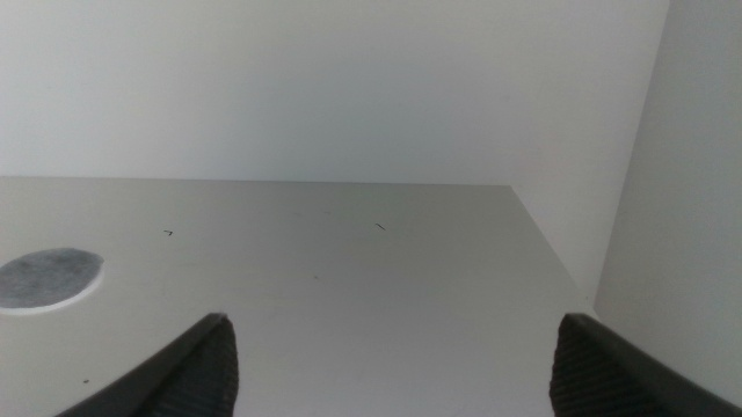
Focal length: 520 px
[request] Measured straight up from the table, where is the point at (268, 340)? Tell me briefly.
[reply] The point at (268, 340) is 0 mm above the table.
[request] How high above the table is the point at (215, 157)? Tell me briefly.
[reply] Relative to the table, the height of the point at (215, 157) is 22 mm.
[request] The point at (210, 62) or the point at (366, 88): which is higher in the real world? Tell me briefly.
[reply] The one that's higher is the point at (210, 62).
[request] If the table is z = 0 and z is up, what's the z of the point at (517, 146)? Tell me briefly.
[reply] Relative to the table, the height of the point at (517, 146) is 52 mm.
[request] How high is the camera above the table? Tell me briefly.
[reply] The camera is 259 mm above the table.
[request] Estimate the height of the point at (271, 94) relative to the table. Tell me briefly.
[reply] Relative to the table, the height of the point at (271, 94) is 105 mm.
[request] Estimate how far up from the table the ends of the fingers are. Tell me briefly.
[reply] The fingertips are 180 mm off the table.
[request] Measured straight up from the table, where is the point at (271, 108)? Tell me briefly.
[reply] Relative to the table, the height of the point at (271, 108) is 88 mm.
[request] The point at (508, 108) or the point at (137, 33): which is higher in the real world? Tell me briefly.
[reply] The one that's higher is the point at (137, 33).
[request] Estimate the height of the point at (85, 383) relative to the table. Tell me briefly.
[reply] Relative to the table, the height of the point at (85, 383) is 0 mm.
